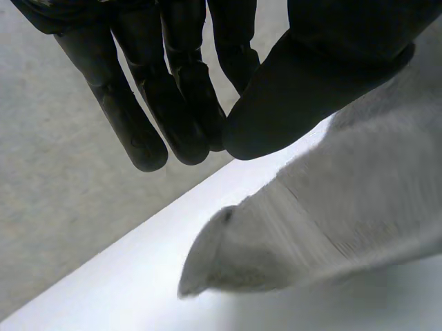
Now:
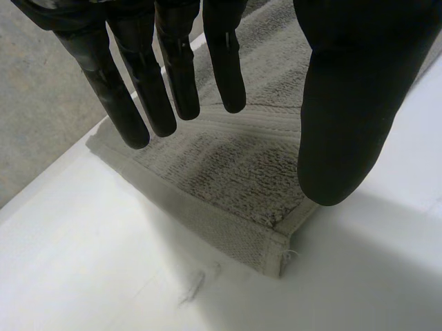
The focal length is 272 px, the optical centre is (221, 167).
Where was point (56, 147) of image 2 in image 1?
[28, 293]
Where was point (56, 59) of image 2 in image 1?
[54, 209]
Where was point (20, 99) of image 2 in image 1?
[7, 245]
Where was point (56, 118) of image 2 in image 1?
[38, 263]
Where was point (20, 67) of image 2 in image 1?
[18, 216]
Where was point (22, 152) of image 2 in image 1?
out of view
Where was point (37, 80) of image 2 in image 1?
[30, 227]
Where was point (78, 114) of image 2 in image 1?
[61, 259]
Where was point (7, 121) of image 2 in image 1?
out of view
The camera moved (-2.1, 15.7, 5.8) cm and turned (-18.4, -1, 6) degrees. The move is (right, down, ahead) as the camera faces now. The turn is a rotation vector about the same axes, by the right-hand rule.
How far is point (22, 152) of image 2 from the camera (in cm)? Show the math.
In image 1: out of view, so can't triangulate
Depth by eye ≈ 55.6 cm
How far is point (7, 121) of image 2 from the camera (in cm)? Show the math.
In image 1: out of view, so can't triangulate
Depth by eye ≈ 53.2 cm
